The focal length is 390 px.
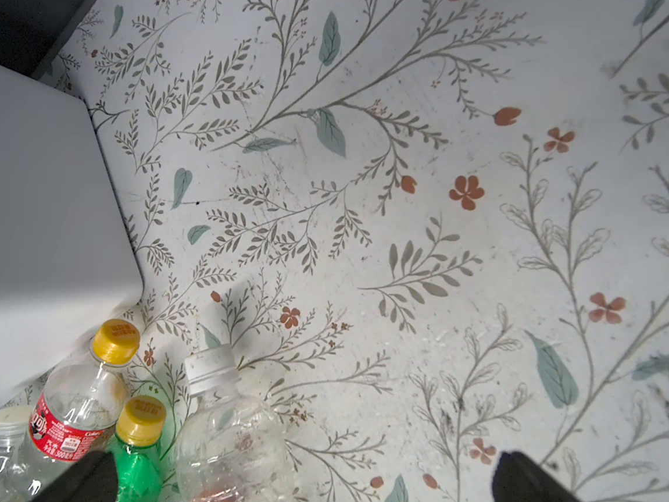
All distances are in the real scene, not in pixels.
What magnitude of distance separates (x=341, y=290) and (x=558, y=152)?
0.131 m

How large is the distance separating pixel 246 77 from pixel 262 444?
9.35 inches

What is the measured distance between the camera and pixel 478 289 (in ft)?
0.684

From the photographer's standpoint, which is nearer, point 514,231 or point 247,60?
point 514,231

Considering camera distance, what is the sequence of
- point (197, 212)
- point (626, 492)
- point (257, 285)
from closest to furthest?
1. point (626, 492)
2. point (257, 285)
3. point (197, 212)

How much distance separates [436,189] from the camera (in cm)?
21.8

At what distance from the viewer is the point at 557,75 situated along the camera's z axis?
196 mm

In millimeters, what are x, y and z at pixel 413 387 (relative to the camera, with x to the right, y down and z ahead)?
(43, 71, 221)

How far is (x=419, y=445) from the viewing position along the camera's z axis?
0.719 feet

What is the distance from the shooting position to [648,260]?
0.592 ft

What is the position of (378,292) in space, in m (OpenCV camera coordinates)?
(0.024, 0.023, 0.230)

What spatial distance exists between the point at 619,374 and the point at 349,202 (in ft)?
0.500

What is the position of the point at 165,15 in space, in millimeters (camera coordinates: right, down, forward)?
(-139, -179, 309)

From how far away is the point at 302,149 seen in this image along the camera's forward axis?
254 millimetres

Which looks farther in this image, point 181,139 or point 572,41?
point 181,139

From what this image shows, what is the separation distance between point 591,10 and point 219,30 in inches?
9.07

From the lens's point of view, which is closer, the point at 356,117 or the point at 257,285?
the point at 356,117

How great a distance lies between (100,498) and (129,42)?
351 millimetres

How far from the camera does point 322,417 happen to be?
0.800 ft

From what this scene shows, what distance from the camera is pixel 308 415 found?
0.248 m

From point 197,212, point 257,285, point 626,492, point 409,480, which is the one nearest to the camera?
point 626,492

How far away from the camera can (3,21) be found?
36.8 centimetres

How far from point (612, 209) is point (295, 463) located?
219 mm
